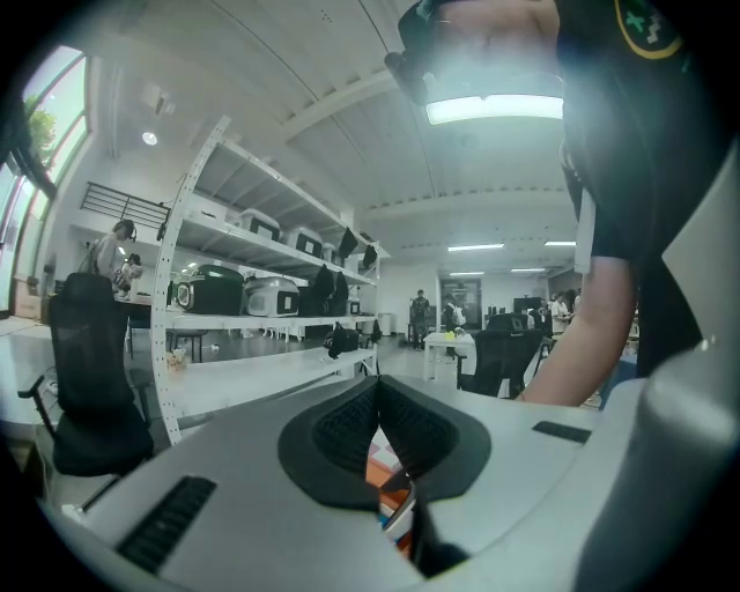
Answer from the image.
### From this vantage point, how far off is point [391, 161]? Report lengths in m.
1.88 metres.

### Of point [291, 257] and point [303, 333], which has the smaller depth?
Point [291, 257].

### Roughly how far is point [291, 257] from point [428, 138] in the actual scene? Report lengths in m.
1.89 metres.

### Check the photo: how much farther is point [364, 291] than point [428, 138]? Report lengths in m.
4.31 metres.

### Answer this for the image: point [287, 213] closer to the camera than point [433, 253]? Answer yes or no.
Yes.

